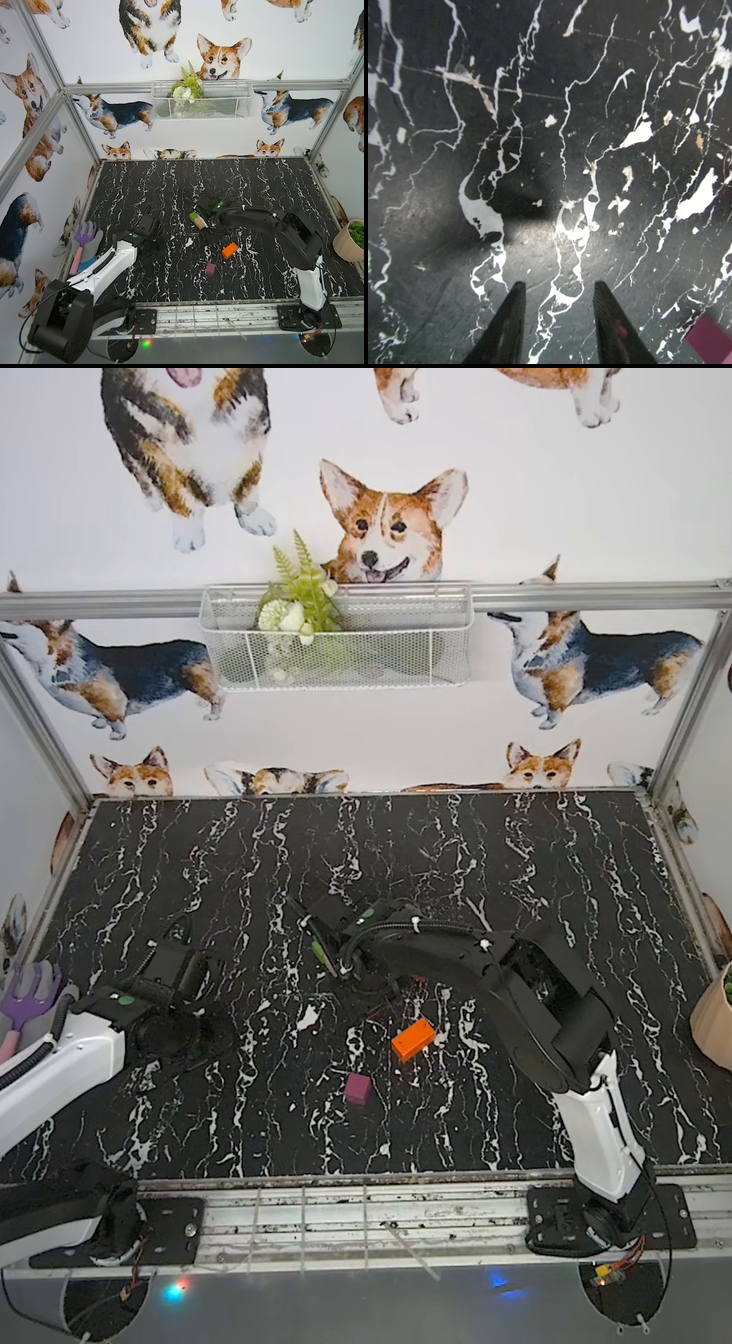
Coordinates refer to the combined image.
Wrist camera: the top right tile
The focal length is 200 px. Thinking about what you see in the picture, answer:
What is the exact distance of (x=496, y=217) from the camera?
11.1cm

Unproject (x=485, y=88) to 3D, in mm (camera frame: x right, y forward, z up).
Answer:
(-29, 94, 40)

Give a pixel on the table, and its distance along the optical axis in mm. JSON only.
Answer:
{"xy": [434, 158], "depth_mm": 97}

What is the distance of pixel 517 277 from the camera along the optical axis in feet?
0.409

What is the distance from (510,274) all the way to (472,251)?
2.6 centimetres

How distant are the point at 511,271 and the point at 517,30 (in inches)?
4.61

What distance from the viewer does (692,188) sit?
0.461ft

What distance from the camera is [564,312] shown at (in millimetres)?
141

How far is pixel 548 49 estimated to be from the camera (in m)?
0.095

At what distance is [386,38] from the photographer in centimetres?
8.1

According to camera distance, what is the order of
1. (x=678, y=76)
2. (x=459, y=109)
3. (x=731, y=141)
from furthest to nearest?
(x=731, y=141)
(x=678, y=76)
(x=459, y=109)

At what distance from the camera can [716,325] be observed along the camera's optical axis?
17.7 centimetres

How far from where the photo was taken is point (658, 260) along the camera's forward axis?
0.151 metres

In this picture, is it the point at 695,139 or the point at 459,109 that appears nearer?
the point at 459,109

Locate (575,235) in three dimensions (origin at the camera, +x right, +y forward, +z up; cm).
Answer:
(1.6, 12.7, -3.1)

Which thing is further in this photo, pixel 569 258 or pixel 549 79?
pixel 569 258

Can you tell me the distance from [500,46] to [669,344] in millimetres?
256

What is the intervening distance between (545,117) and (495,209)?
52 millimetres
